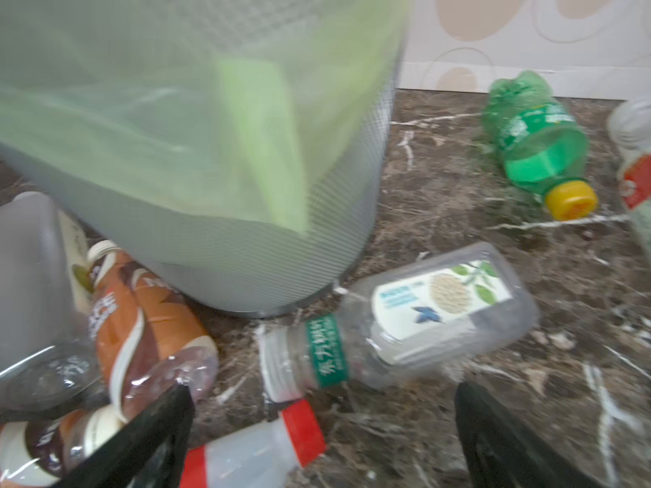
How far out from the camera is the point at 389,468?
167 mm

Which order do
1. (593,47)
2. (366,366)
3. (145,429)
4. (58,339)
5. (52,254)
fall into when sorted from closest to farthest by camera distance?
(145,429) → (366,366) → (58,339) → (52,254) → (593,47)

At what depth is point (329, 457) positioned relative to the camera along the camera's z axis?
17.3 centimetres

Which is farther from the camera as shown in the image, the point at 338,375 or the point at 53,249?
the point at 53,249

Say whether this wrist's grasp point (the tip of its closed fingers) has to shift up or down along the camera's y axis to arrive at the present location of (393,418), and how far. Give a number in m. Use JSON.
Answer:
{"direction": "down", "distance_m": 0.058}

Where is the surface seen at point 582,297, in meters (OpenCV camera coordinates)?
(0.199, 0.039, 0.214)

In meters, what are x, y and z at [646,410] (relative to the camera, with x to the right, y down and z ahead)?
(0.200, 0.097, 0.172)

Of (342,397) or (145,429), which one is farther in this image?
(342,397)

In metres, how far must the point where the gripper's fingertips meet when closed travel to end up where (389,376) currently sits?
0.076

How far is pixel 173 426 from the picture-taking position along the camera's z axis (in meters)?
0.086

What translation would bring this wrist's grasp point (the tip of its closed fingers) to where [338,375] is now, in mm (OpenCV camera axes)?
(9, 23, 66)

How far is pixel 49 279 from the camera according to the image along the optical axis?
20.7cm

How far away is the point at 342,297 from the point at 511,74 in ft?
1.303

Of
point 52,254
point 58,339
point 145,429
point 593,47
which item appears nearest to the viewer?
point 145,429

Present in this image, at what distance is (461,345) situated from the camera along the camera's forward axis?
0.154 m

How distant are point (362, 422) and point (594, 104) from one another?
1.447 ft

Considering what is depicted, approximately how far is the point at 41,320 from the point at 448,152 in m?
0.390

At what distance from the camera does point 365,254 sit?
25.0 centimetres

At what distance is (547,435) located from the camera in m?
0.169

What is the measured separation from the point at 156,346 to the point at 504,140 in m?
0.331

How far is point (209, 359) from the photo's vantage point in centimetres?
17.5

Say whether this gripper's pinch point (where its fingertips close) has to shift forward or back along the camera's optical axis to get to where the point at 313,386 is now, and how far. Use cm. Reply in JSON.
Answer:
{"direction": "forward", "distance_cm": 6.8}

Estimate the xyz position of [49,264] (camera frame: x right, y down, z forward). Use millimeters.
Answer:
(-220, 15, 215)

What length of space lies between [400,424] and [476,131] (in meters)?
0.313

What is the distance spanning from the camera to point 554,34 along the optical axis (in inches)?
13.53

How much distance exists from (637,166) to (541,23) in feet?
0.730
